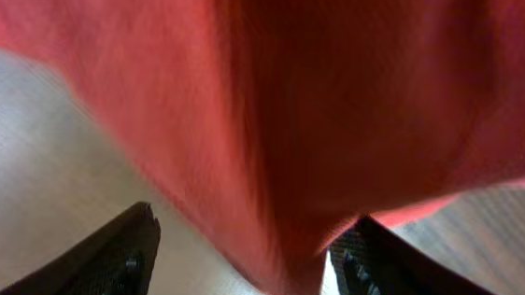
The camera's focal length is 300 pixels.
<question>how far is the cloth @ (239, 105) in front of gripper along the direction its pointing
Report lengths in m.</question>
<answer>0.016</answer>
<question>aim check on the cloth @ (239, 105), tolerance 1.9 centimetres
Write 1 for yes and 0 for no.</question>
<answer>0</answer>
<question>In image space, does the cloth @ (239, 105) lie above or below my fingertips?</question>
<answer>above</answer>
